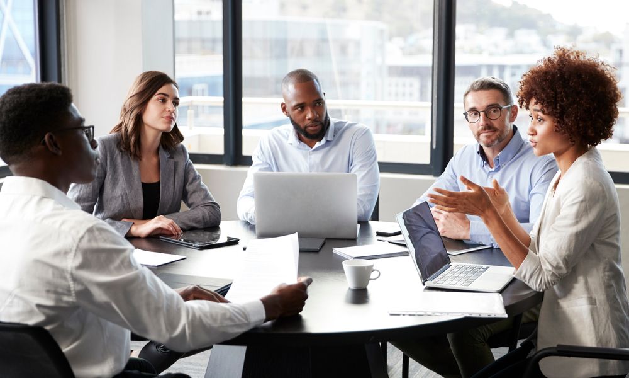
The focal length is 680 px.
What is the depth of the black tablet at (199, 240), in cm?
248.2
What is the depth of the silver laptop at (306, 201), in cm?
243.8
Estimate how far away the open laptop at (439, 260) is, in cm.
199.9
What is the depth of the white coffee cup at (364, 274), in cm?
183.6
